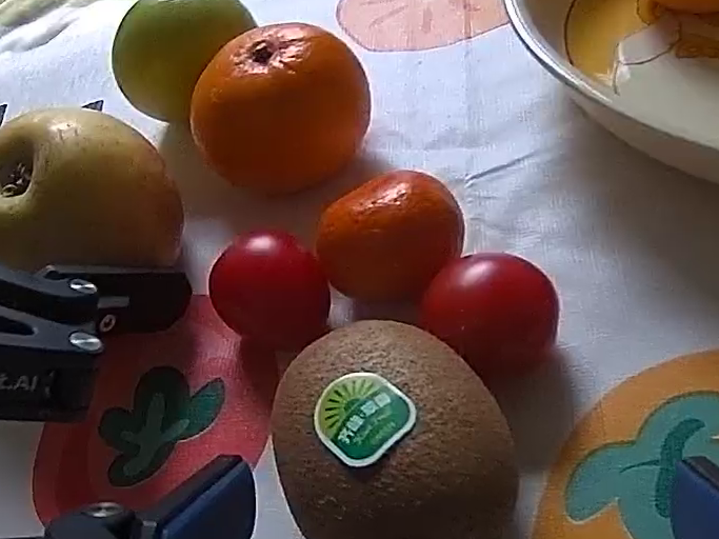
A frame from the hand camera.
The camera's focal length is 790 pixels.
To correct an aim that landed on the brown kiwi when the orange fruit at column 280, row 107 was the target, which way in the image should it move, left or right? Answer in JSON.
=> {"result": "left"}
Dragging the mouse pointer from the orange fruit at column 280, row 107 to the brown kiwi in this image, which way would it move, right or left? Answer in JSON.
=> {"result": "right"}
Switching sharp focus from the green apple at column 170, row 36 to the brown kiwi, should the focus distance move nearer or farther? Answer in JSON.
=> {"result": "nearer"}
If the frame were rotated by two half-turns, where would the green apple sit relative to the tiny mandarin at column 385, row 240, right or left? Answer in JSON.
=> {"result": "left"}
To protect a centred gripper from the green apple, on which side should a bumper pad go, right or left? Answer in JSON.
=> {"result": "left"}
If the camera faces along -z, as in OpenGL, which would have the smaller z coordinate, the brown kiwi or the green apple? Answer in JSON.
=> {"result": "the green apple"}
